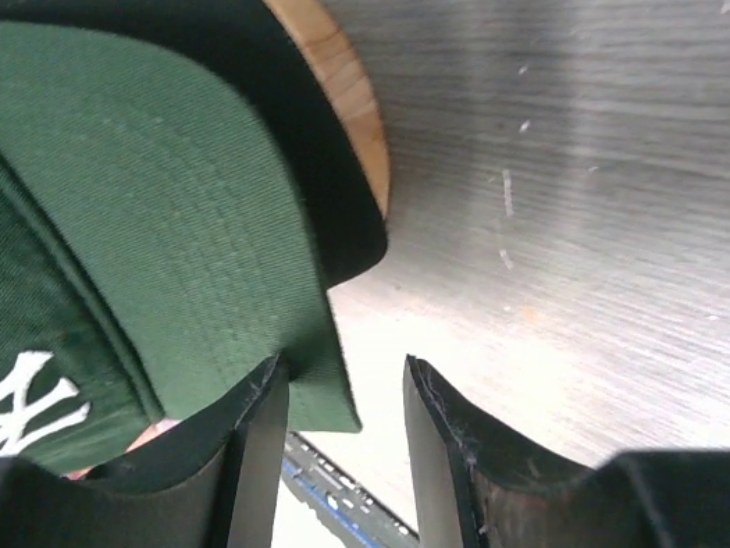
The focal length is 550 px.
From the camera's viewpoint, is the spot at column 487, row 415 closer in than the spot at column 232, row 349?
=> yes
